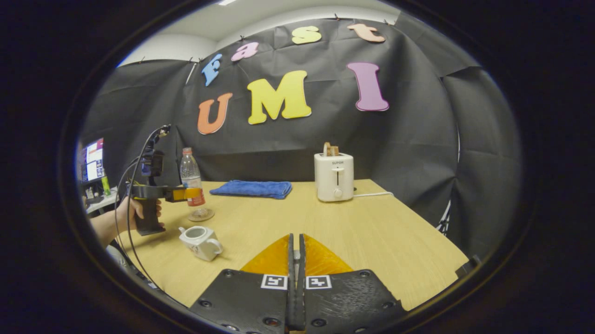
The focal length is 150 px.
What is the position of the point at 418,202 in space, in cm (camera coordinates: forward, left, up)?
(53.6, -58.3, -17.7)

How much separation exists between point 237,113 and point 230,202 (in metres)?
0.59

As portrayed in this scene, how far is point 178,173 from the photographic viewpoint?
93.0 centimetres

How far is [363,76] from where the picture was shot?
0.49 m

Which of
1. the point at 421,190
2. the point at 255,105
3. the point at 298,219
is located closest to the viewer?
the point at 298,219

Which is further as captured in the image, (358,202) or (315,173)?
(315,173)

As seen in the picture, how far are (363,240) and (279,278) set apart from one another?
252mm

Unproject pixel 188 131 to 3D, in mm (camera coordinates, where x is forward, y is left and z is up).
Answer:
(863, 855, 346)

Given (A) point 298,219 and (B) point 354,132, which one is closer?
(A) point 298,219

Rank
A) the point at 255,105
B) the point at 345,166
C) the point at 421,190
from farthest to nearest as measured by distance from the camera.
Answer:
the point at 255,105, the point at 421,190, the point at 345,166

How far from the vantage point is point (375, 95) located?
19.46 inches

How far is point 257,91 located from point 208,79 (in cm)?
63.4

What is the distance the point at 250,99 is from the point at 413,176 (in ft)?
3.22

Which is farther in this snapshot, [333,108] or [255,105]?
[255,105]

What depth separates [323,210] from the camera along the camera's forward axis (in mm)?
418

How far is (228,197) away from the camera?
22.26 inches

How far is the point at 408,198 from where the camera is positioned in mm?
555

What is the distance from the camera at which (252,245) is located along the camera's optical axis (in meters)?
0.26

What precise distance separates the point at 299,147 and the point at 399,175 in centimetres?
49.8

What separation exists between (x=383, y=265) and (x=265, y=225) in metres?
0.29

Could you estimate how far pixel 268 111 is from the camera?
0.72 metres

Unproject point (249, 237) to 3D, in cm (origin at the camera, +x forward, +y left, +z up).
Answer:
(28.9, 11.1, -17.1)

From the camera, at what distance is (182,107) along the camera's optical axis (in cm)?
85.1
